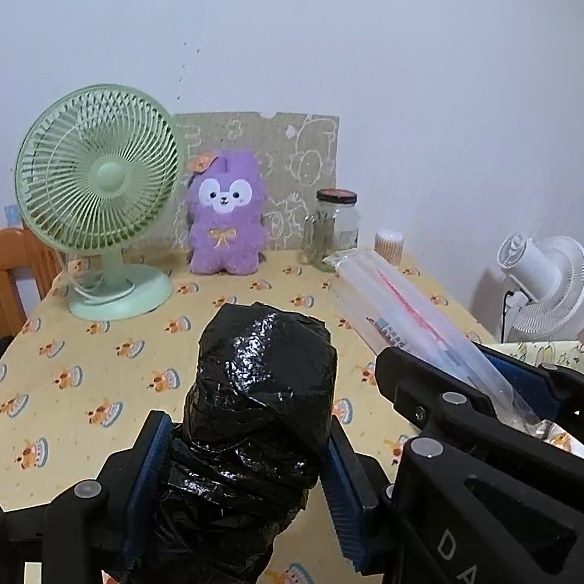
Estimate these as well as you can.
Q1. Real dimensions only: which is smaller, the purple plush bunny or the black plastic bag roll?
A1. The black plastic bag roll

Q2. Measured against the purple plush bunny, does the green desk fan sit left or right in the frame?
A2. Left

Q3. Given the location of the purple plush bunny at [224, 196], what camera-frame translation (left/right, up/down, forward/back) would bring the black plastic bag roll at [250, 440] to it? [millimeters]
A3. Left by 29mm, up by 247mm, forward by 496mm

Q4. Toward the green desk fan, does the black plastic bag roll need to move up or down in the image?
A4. Up

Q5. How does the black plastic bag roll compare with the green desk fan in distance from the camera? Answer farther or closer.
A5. Closer

